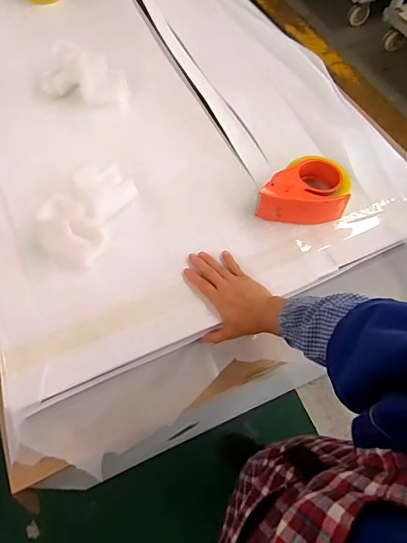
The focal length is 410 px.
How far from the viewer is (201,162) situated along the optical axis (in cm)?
79.7

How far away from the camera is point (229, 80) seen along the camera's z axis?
2.937 feet

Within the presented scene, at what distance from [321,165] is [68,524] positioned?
1.24 metres

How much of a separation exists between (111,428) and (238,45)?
2.839ft

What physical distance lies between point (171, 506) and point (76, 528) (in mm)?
277

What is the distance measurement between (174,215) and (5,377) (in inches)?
14.31

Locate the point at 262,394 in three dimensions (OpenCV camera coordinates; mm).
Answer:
(153, 319, 1192)

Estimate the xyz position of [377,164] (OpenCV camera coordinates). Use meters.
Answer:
(0.333, -0.209, 0.792)

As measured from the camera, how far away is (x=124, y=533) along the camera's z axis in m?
1.33

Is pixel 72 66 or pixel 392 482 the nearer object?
pixel 392 482

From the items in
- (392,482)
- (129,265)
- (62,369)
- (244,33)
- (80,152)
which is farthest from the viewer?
(244,33)

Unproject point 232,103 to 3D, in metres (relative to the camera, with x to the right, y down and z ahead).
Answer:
(0.063, -0.372, 0.873)

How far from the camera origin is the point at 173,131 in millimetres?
838

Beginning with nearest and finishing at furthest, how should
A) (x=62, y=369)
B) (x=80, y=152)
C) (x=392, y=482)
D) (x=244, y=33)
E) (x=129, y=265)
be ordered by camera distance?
(x=392, y=482) → (x=62, y=369) → (x=129, y=265) → (x=80, y=152) → (x=244, y=33)

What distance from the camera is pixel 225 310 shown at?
25.60 inches

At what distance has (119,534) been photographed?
1.32m

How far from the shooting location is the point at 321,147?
0.80 metres

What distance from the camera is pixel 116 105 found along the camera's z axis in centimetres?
85.4

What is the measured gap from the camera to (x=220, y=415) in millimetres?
1185

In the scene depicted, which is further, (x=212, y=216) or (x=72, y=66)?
(x=72, y=66)

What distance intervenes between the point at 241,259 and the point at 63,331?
30.7 centimetres

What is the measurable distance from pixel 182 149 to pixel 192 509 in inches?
42.99
